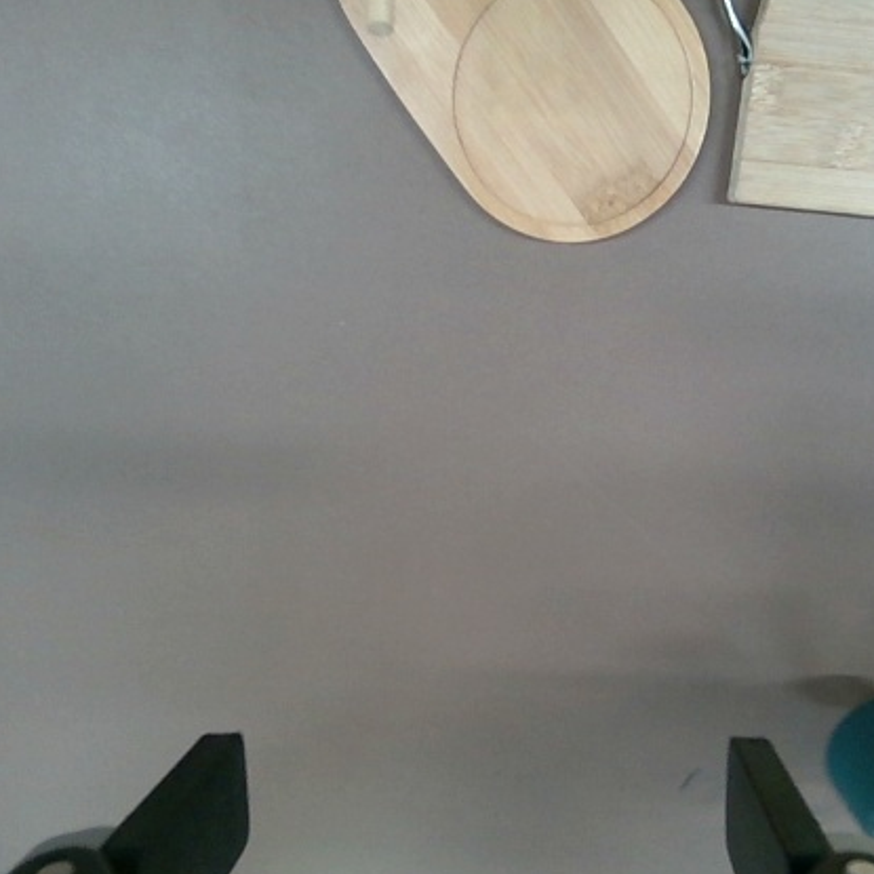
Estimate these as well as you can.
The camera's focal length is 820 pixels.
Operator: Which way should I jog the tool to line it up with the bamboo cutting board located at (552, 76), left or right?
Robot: right
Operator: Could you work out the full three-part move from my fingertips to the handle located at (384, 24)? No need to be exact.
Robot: left: 64 mm, up: 260 mm, forward: 253 mm
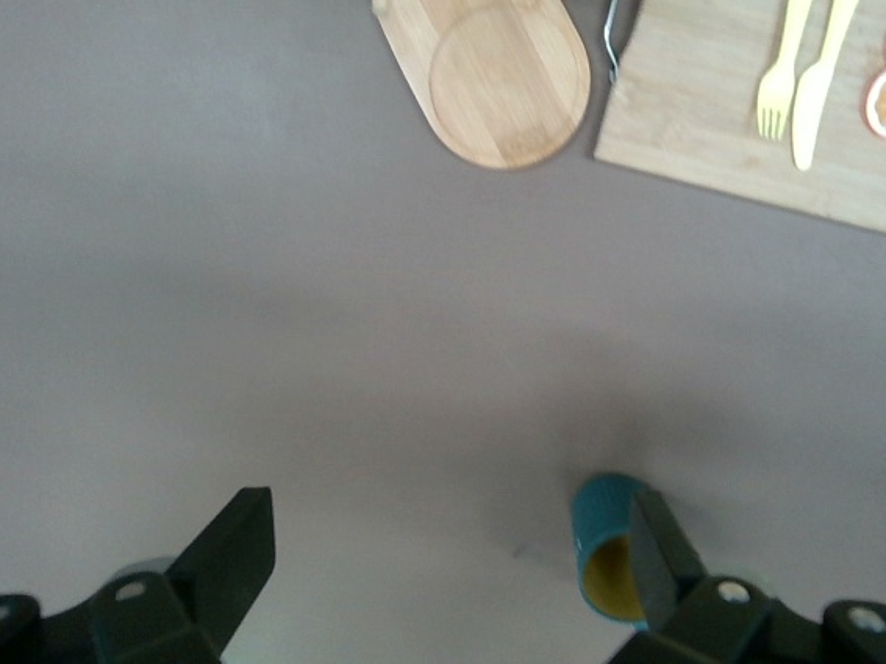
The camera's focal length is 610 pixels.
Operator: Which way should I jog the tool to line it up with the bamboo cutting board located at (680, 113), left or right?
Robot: right
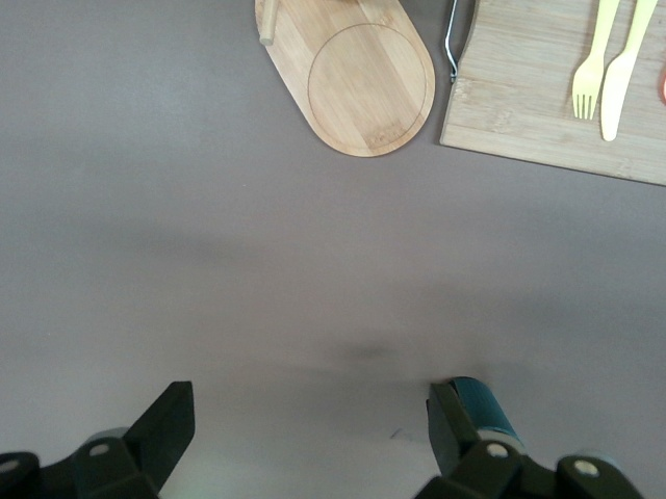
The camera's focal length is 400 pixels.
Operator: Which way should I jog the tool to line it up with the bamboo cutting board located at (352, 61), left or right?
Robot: right
